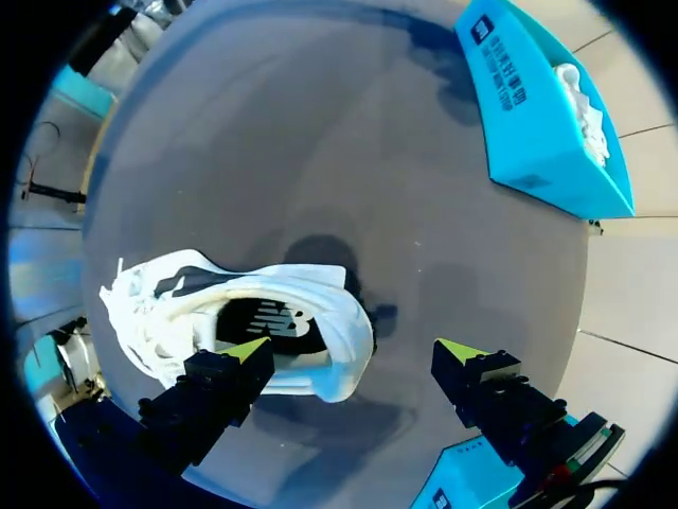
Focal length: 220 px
**Question:** How far away from the viewer does point (350, 223) sit, in centimeters? Just the number.
**Answer:** 21.0

**Question:** From the camera, how far is point (376, 190), in centimeters? Just the number.
**Answer:** 21.2

**Question:** Does point (214, 265) lie beyond 11 centimetres of the camera? (yes/no)
**Answer:** yes

